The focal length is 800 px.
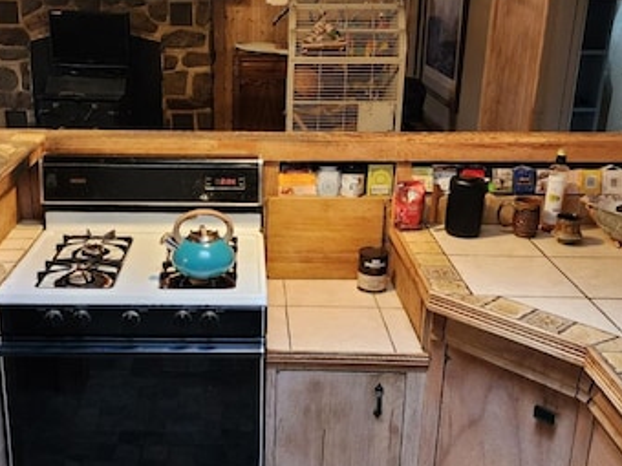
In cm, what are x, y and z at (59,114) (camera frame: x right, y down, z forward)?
(-216, -102, 668)

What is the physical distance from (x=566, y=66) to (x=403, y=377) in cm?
190

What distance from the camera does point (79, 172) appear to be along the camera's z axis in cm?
256

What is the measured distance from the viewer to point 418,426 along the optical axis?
2.37 meters

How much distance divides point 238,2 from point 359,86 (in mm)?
3610

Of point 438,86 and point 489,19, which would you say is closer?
point 489,19

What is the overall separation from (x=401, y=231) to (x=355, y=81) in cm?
102

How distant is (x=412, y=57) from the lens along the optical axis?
6334mm

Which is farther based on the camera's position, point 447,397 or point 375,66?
point 375,66

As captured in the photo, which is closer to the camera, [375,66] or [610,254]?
[610,254]

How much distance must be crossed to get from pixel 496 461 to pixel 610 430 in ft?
1.53

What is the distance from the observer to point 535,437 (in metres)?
2.14

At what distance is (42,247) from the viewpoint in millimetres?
2409

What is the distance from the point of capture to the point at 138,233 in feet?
8.45

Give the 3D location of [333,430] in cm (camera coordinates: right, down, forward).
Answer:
(6, 58, 236)

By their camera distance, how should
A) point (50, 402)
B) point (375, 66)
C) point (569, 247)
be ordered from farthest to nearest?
point (375, 66) > point (569, 247) > point (50, 402)

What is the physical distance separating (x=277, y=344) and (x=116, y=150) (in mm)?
863

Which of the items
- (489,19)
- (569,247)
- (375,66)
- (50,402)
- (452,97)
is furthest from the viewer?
(452,97)

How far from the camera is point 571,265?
95.3 inches

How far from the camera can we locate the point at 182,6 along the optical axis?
21.8ft

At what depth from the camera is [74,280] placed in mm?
2148

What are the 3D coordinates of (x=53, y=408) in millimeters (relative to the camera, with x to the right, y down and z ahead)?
(-723, 495, 2182)

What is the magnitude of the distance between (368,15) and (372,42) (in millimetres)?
143
